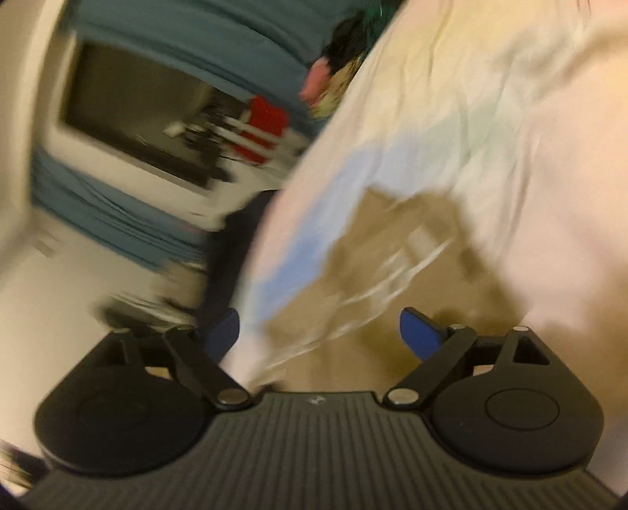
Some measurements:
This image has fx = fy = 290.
Prompt: Camera distance of the spot at pixel (122, 187)? Report lengths in millimetres. Return JSON.
Response: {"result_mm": 1697}

Prompt: Camera distance of the spot at pixel (403, 40)? Report lengths in millimetres. Return JSON.
Response: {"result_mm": 413}

Prompt: Camera distance of the spot at pixel (498, 299)? Report lengths in millimetres. Return JSON.
Response: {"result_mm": 156}

Prompt: Camera distance of the spot at pixel (449, 68)? Report lengths in millimetres. Return JSON.
Response: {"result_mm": 299}

Prompt: Camera distance of the spot at pixel (303, 52)? Report lengths in millimetres. Return JSON.
Response: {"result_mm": 1288}

